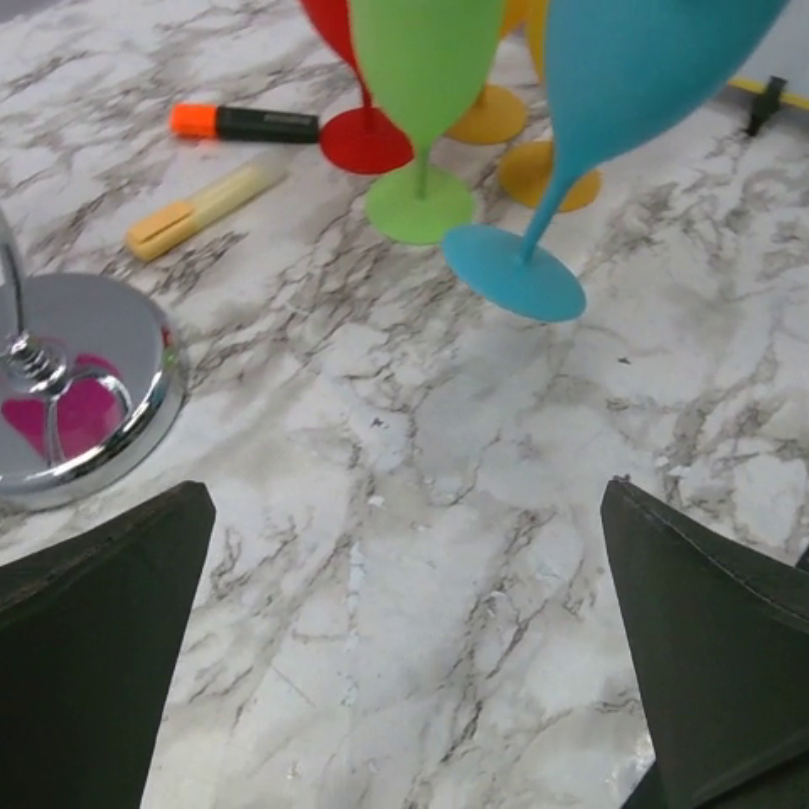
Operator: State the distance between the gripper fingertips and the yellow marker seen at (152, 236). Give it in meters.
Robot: 0.341 m
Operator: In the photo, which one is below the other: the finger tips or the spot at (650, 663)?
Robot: the spot at (650, 663)
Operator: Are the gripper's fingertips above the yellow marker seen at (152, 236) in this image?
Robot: no
